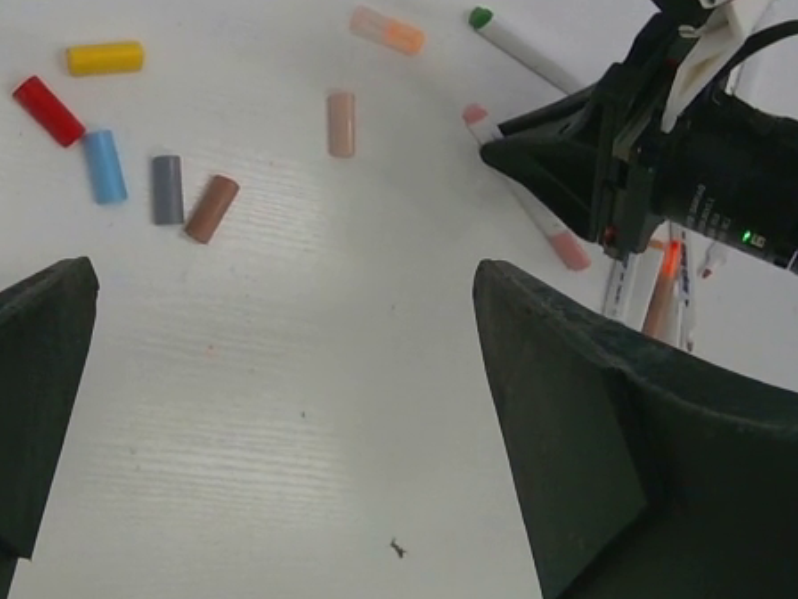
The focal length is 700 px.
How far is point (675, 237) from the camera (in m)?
0.46
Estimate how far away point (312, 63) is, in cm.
34.5
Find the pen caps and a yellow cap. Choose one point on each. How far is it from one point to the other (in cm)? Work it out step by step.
Pen caps: pixel (105, 166), depth ≈ 29.2 cm
Yellow cap: pixel (105, 56), depth ≈ 29.2 cm
Offset across the image ≈ 4.6 cm
Depth offset = 29.2 − 29.2 = 0.0 cm
Distance = √(offset across the image² + depth offset²) = √(4.6² + 0.0²) = 4.6 cm
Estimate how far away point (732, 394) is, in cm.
7.5
